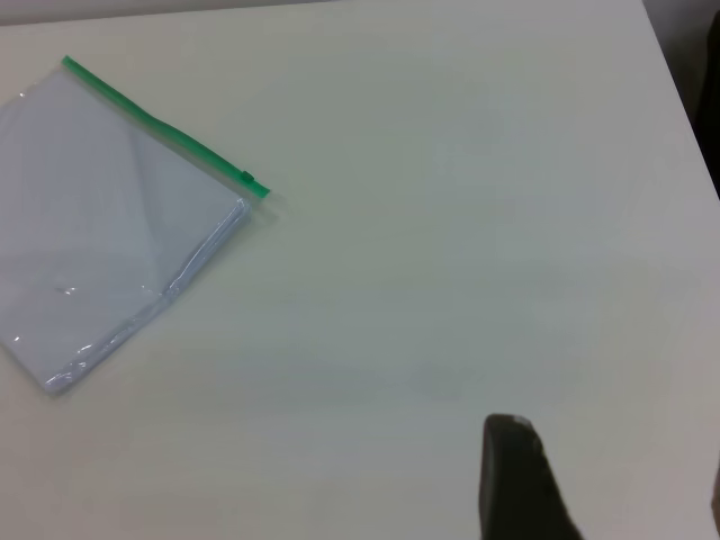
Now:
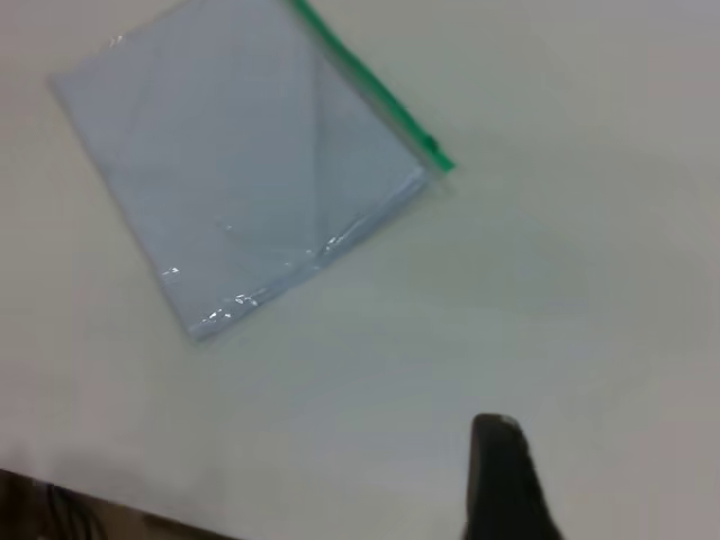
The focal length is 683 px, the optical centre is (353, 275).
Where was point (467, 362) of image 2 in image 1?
[314, 349]
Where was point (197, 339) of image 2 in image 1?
[55, 393]
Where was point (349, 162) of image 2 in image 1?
[176, 208]
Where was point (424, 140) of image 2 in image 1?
[239, 175]
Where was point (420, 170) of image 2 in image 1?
[239, 201]
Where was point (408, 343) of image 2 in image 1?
[260, 346]
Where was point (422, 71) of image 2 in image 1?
[227, 125]
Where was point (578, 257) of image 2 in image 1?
[389, 242]
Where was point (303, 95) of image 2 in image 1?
[122, 162]
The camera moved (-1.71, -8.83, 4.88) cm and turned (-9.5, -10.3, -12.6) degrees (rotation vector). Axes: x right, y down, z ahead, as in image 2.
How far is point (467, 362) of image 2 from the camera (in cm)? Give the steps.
Same point in image 1: (314, 349)
Lens distortion: small
With the camera's turn undone = (314, 349) rotated by (9.5, 10.3, 12.6) degrees = (434, 239)
Parallax in y = 239 - 362 = -123 px
Pixels from centre = 239 - 275 = -36 px
Depth = (focal length * move down - pixels from centre * move ahead) / parallax = (683 * (-8.83) - (-36) * 4.88) / (-123) = (-6030.89 - (-175.68)) / (-123) = -5855.21 / (-123) = 47.6 cm
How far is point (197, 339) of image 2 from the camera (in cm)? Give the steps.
Same point in image 1: (55, 393)
Lens distortion: small
With the camera's turn undone = (55, 393) rotated by (9.5, 10.3, 12.6) degrees = (188, 225)
Parallax in y = 225 - 339 = -114 px
Pixels from centre = 225 - 275 = -50 px
Depth = (focal length * move down - pixels from centre * move ahead) / parallax = (683 * (-8.83) - (-50) * 4.88) / (-114) = (-6030.89 - (-244)) / (-114) = -5786.89 / (-114) = 50.8 cm
